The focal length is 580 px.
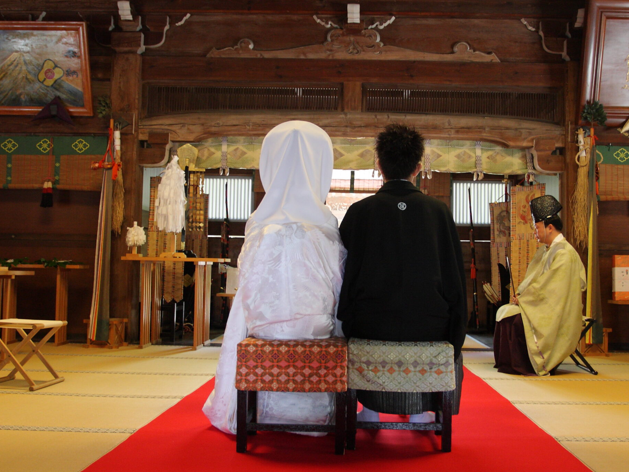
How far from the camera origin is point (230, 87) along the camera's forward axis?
6.37 meters

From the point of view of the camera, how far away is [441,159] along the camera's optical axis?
647cm

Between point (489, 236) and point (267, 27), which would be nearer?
point (267, 27)

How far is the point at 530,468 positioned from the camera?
7.11 ft

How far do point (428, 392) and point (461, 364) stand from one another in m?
0.30

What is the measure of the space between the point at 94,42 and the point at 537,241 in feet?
18.2

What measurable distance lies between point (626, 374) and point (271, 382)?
3.46 m

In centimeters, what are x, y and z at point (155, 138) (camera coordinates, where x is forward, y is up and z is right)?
(634, 105, -171)

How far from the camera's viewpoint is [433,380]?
91.9 inches

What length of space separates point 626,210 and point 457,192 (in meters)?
3.43

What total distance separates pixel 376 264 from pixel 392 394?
0.57 meters

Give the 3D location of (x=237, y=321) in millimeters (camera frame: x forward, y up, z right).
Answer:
(2750, -405, -362)

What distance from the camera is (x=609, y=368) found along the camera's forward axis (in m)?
4.78

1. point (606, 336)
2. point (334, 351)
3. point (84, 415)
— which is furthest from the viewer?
point (606, 336)

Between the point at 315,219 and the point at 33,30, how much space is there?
5.21m

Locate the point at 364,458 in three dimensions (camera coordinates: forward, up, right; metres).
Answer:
(2.32, -0.90, 0.20)

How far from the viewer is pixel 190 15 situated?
6372mm

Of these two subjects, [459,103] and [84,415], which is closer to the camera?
[84,415]

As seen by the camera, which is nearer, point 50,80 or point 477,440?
point 477,440

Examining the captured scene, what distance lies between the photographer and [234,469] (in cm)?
217

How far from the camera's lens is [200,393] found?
3.66m

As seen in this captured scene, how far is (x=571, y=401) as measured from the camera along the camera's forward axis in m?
3.42

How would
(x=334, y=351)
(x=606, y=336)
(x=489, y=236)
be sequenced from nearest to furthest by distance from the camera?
(x=334, y=351), (x=606, y=336), (x=489, y=236)
